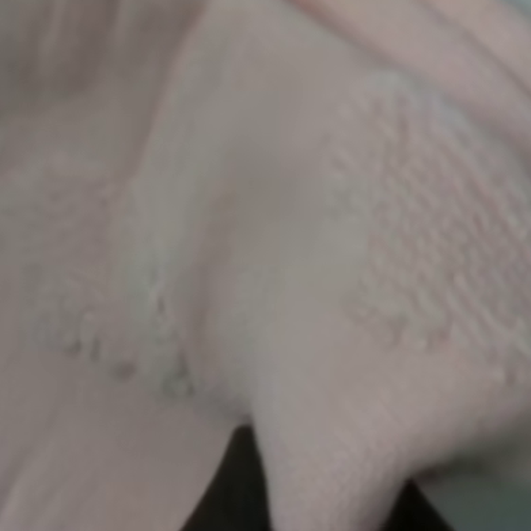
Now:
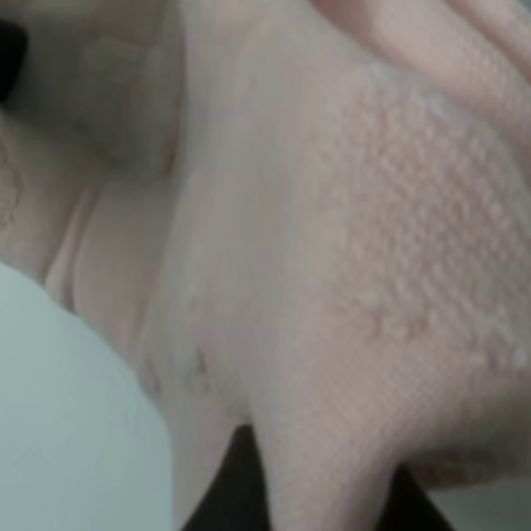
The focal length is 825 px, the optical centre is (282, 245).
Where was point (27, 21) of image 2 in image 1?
out of view
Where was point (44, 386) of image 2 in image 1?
out of view
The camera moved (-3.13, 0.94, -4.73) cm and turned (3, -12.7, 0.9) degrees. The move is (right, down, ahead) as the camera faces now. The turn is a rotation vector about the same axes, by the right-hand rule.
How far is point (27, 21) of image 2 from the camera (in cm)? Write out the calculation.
In image 1: out of view, so can't triangulate
Estimated depth ≈ 19.9 cm
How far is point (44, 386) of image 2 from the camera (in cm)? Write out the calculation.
In image 1: out of view, so can't triangulate
Estimated depth ≈ 24.0 cm
